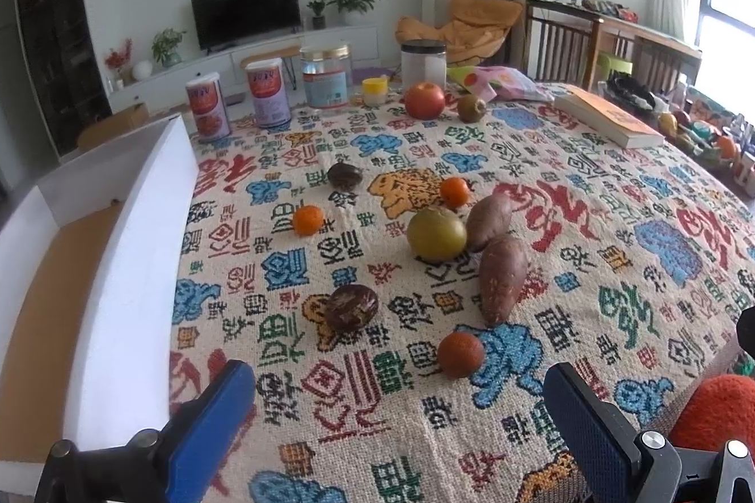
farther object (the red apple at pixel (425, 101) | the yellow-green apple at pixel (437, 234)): red apple
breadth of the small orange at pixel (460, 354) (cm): 3.3
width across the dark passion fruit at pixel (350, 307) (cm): 4.4
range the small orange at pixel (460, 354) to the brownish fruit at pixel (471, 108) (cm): 44.2
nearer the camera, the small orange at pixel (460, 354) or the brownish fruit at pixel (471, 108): small orange
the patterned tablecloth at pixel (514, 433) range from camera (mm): 206
